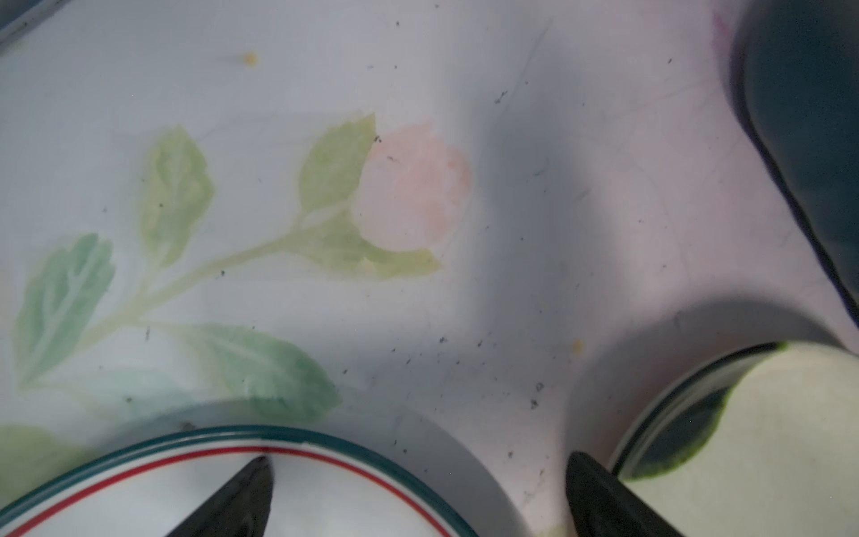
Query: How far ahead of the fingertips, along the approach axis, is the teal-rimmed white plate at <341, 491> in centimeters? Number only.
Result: 0.5
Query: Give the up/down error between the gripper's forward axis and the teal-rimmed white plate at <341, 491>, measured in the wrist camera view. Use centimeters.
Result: 1.9 down
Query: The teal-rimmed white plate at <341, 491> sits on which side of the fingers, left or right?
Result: left
